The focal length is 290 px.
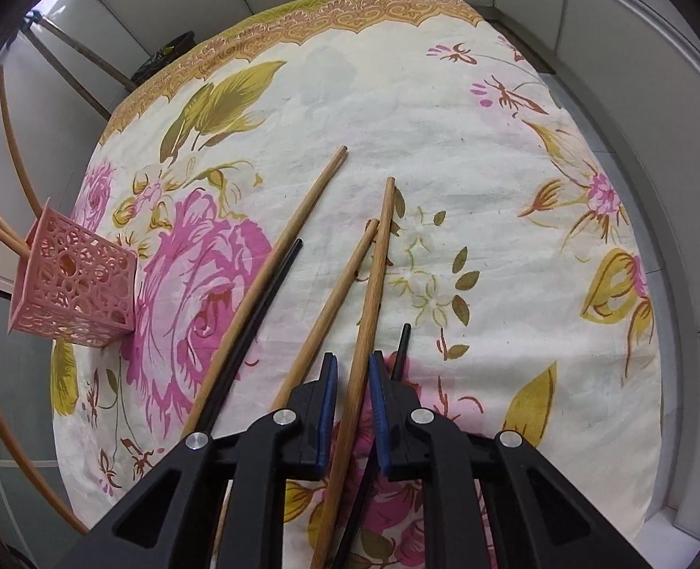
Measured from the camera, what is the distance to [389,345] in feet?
0.41

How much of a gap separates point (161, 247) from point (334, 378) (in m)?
0.17

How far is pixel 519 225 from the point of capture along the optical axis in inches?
4.84

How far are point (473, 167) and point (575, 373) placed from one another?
0.12 m

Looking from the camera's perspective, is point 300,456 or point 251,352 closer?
point 300,456

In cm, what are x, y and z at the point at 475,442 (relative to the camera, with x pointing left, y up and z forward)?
(-3.6, -4.5, 6.8)

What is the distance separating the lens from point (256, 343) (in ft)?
0.46

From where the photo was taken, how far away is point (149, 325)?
0.17 metres

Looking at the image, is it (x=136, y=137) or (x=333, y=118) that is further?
(x=136, y=137)

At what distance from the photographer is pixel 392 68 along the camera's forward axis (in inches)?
6.94

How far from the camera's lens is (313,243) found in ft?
0.49

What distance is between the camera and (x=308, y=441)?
0.07 metres

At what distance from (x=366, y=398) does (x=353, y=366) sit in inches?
0.61

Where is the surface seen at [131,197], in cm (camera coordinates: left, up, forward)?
(21.8, 8.9, 21.5)

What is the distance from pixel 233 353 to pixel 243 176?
11.7 centimetres

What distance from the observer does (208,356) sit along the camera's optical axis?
0.480ft

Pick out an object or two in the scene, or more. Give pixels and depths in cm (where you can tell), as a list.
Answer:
- wooden chopstick [379,263]: 13.4 cm
- basket [75,287]

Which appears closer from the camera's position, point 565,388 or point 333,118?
point 565,388
